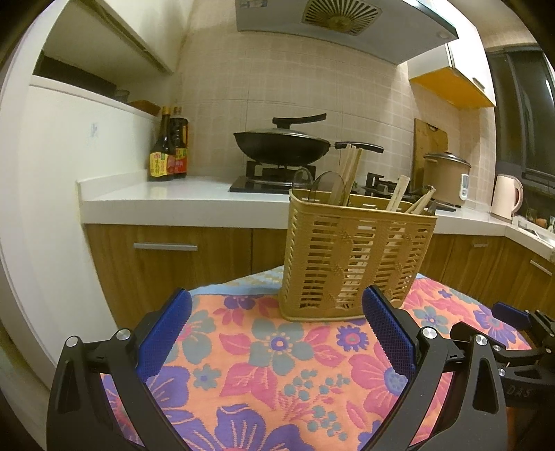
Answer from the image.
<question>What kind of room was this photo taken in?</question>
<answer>It was taken in a kitchen.</answer>
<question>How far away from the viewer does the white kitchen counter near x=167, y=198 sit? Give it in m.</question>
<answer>0.355 m</answer>
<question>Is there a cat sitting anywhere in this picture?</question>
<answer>No, there is no cat in view.</answer>
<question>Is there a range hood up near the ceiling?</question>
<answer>Yes, there is.</answer>
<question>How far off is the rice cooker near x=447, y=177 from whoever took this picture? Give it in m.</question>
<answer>0.728 m</answer>
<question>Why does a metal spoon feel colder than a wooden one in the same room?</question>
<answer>Metal conducts heat away from your hand faster than wood does.</answer>
